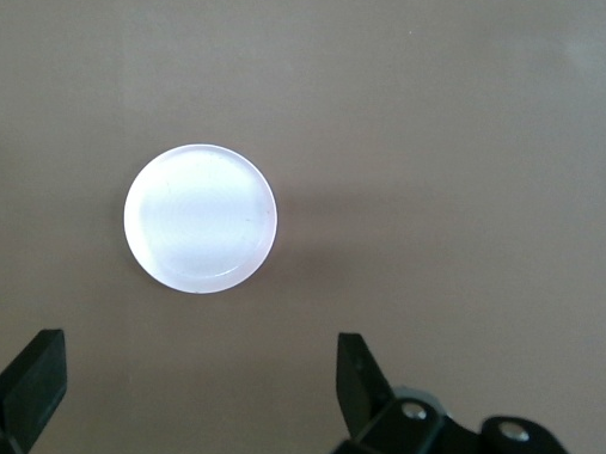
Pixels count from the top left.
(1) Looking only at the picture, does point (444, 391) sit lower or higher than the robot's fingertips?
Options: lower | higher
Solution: lower
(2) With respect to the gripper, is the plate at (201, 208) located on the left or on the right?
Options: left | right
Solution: left
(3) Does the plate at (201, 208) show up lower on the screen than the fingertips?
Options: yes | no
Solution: no
